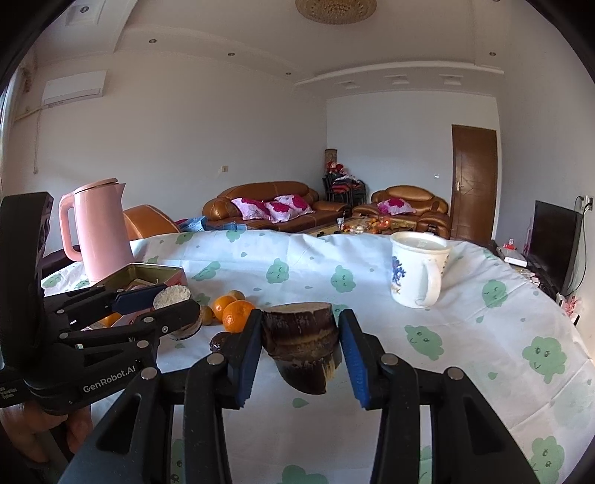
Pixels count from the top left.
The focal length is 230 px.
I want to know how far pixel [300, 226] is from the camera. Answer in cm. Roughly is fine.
273 centimeters
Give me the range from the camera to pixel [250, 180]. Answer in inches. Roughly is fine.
126 inches
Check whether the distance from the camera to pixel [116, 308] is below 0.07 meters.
no
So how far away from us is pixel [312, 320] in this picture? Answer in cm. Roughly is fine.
10 centimeters
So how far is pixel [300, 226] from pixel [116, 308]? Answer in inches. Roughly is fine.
103 inches
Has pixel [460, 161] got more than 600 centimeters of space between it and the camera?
no
